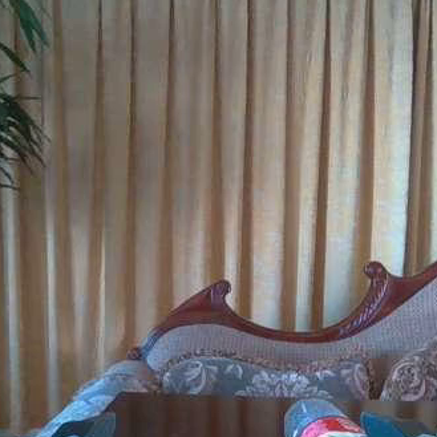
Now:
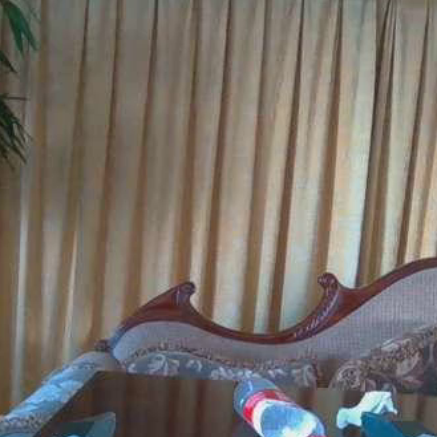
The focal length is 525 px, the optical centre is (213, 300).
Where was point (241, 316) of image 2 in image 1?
[281, 314]
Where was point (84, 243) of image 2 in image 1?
[112, 247]
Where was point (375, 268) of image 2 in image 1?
[424, 254]
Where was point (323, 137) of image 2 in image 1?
[359, 115]
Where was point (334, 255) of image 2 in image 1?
[378, 242]
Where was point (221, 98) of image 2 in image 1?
[246, 83]
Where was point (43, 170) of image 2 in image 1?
[65, 173]
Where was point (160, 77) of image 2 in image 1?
[180, 66]
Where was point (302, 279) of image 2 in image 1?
[345, 270]
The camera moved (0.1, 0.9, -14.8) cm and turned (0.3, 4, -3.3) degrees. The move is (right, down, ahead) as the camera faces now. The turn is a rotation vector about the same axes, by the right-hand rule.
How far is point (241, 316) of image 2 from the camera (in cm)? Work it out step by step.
Match in image 1: (281, 314)
Lens distortion: small
Without the rotation = (281, 314) rotated by (-0.3, -4, 3.3) degrees = (243, 319)
Disparity in y = 319 − 316 = 3 px, too small to triangulate
Depth by eye ≈ 263.0 cm
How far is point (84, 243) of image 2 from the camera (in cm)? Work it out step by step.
Match in image 1: (112, 247)
Lens distortion: small
Without the rotation = (112, 247) rotated by (-0.3, -4, 3.3) degrees = (77, 242)
Disparity in x = 77 − 84 = -7 px, too small to triangulate
Depth by eye ≈ 260.3 cm
